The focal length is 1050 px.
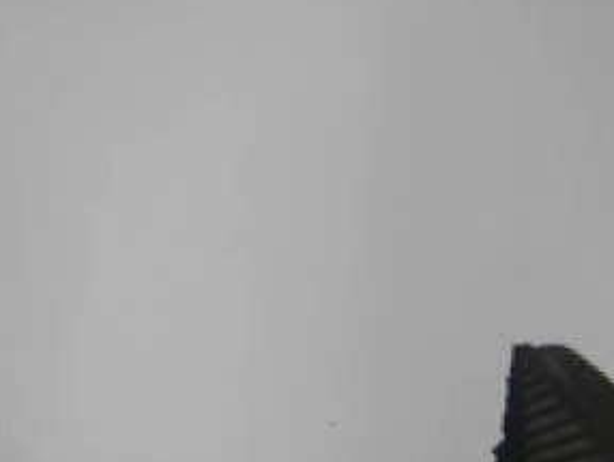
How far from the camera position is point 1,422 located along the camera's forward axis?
0.368 metres

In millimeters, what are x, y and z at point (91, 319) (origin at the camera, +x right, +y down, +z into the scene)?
(-81, 33, 393)

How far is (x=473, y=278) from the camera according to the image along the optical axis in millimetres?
416

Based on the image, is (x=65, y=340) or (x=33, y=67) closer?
(x=65, y=340)

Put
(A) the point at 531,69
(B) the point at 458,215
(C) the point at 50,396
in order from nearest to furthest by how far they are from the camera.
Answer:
(C) the point at 50,396, (B) the point at 458,215, (A) the point at 531,69

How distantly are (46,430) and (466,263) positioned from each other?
173mm

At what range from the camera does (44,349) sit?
385mm

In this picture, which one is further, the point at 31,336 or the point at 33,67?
the point at 33,67

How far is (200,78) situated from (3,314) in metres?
0.140

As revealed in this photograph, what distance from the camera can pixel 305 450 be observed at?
37.1 cm

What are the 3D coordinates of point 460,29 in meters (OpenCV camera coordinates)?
(0.071, -0.094, 0.492)

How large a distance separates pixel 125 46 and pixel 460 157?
0.158 metres

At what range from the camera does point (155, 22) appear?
48.1 cm

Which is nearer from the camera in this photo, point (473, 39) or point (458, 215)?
point (458, 215)

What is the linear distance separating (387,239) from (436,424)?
8.0 centimetres

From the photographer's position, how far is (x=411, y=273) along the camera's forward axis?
0.415 metres

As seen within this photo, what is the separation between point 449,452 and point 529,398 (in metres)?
0.271

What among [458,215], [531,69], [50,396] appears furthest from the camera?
[531,69]

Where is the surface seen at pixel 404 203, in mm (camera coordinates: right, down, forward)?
(40, -12, 434)

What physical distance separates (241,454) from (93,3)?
23.1 centimetres

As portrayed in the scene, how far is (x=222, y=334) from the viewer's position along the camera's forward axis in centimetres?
39.4

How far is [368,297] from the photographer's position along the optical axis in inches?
16.03

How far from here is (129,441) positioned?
1.206 feet
